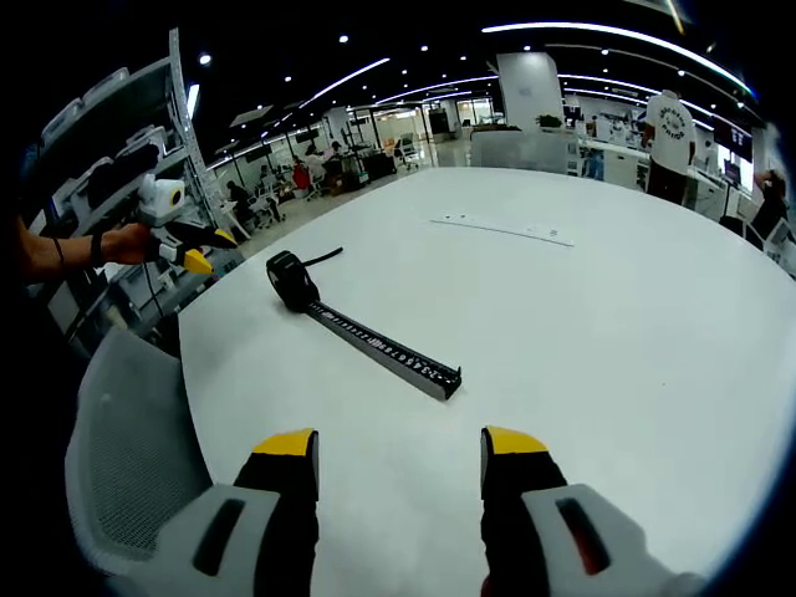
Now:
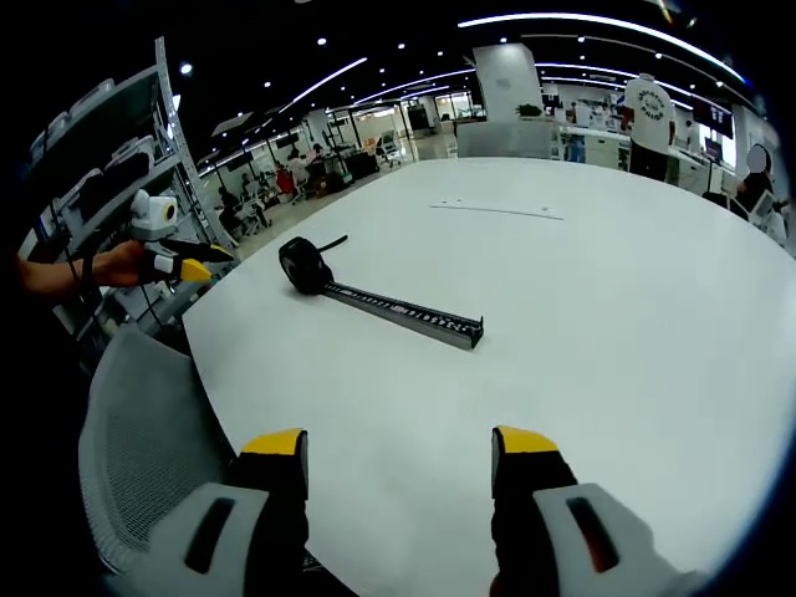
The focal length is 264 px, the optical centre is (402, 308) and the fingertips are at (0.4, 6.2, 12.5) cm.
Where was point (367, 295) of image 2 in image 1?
[348, 321]
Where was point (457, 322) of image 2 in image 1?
[433, 368]
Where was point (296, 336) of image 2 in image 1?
[279, 355]
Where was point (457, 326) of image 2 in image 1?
[432, 372]
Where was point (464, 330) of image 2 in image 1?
[439, 378]
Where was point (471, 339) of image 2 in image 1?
[445, 391]
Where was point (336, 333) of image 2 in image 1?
[312, 360]
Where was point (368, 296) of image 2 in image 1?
[349, 323]
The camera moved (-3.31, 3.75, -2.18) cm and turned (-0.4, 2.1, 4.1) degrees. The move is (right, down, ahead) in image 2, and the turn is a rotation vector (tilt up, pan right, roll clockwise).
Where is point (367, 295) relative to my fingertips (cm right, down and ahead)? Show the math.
In image 1: (348, 321)
Lens distortion: small
Corrected for the turn = (348, 321) rotated by (0.4, -2.1, -4.1) degrees = (339, 323)
Parallax in x = 339 - 367 = -28 px
Pixels from centre = 339 - 402 = -63 px
Depth = (focal length · move right - pixels from centre · move ahead) / parallax = (264 · (-3.31) - (-63) · (-2.18)) / (-28) = (-873.84 - 137.34) / (-28) = -1011.18 / (-28) = 36.1 cm
Right of the camera = (x - centre x) · depth / focal length = (367 - 402) · 36.1 / 264 = -4.8 cm
Down from the camera = (y - centre y) · depth / focal length = (295 - 308) · 36.1 / 264 = -1.8 cm
Offset = (right, down, depth) - fingertips = (-4.8, -1.8, 36.1) - (0.4, 6.2, 12.5) = (-5.2, -8.0, 23.6) cm
Between the fingers? no
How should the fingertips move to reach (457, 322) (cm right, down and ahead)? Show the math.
In image 1: (433, 368)
Lens distortion: small
Corrected for the turn = (433, 368) rotated by (0.4, -2.1, -4.1) degrees = (427, 364)
Parallax in y = 364 - 322 = 42 px
Pixels from centre = 364 - 308 = 56 px
Depth = (focal length · move down - pixels from centre · move ahead) / parallax = (264 · 3.75 - 56 · (-2.18)) / 42 = (990 - (-122.08)) / 42 = 1112.08 / 42 = 26.5 cm
Right of the camera = (x - centre x) · depth / focal length = (457 - 402) · 26.5 / 264 = 5.5 cm
Down from the camera = (y - centre y) · depth / focal length = (322 - 308) · 26.5 / 264 = 1.4 cm
Offset = (right, down, depth) - fingertips = (5.5, 1.4, 26.5) - (0.4, 6.2, 12.5) = (5.1, -4.8, 14.0) cm
Between the fingers? no
